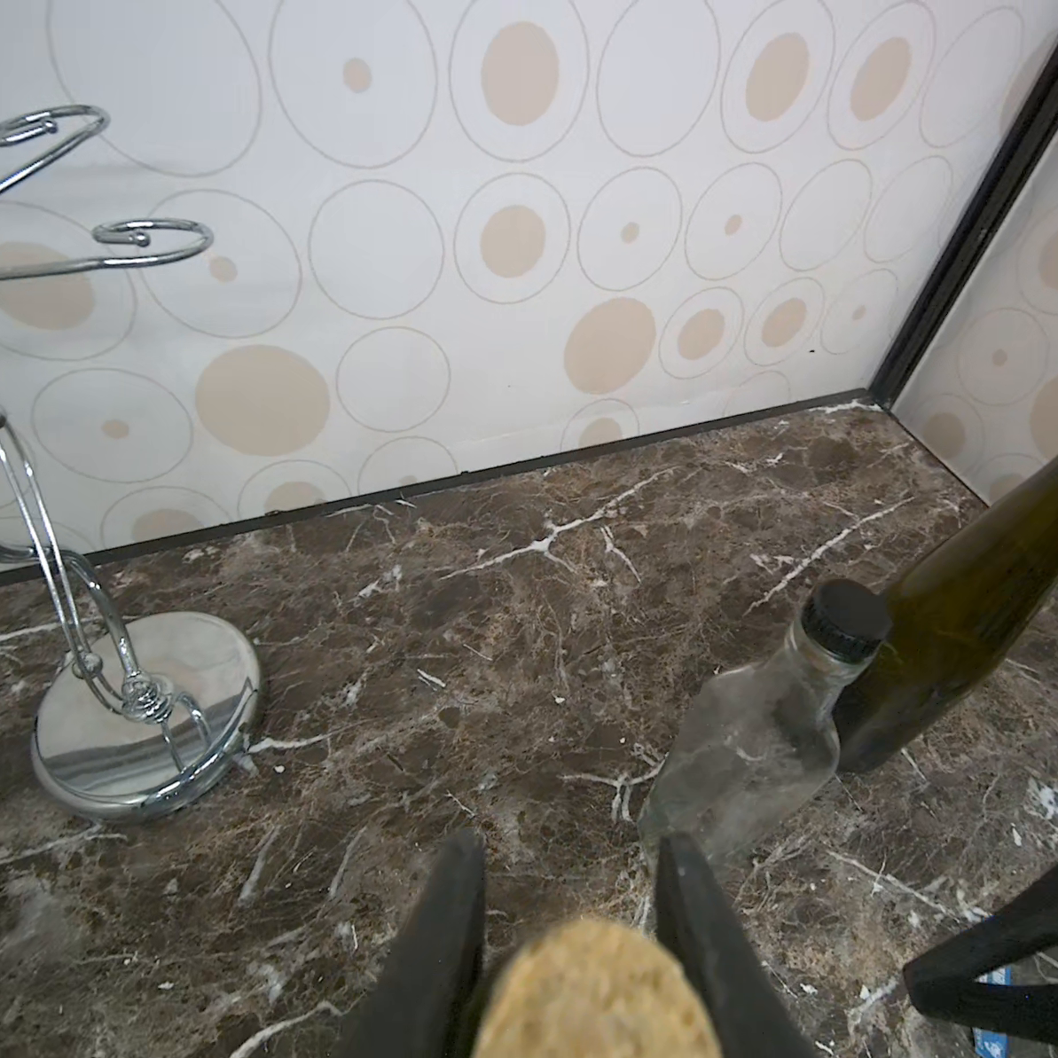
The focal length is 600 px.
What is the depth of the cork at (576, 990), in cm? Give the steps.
True span ≈ 2.2 cm
Edge pixels: (491, 990), (693, 990)
Span in pixels = 693 - 491 = 202 px
Distance from the camera = focal length * true span / span in pixels = 600 * 2.2 / 202 = 6.5 cm
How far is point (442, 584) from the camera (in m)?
0.53
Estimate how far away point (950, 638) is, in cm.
34.6
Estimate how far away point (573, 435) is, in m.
0.69
